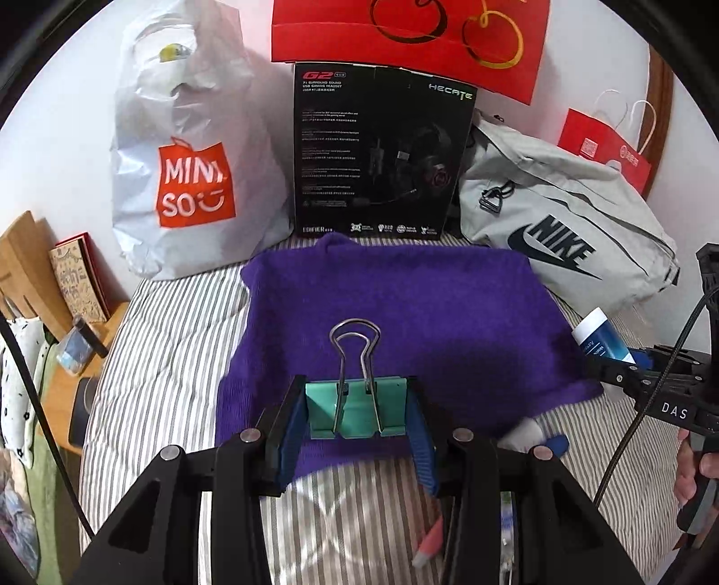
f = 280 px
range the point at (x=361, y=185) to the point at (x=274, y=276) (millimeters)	157
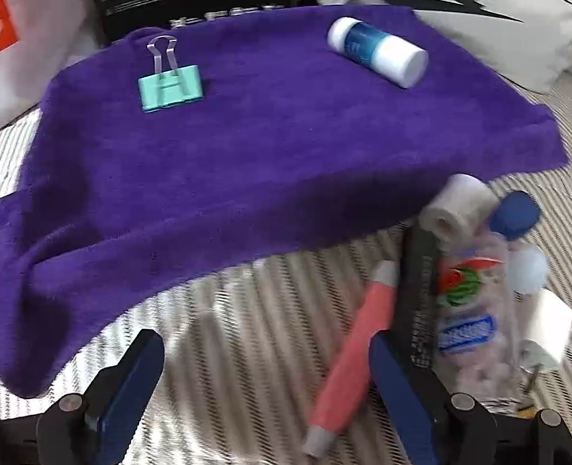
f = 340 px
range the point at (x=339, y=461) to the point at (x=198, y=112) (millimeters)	217
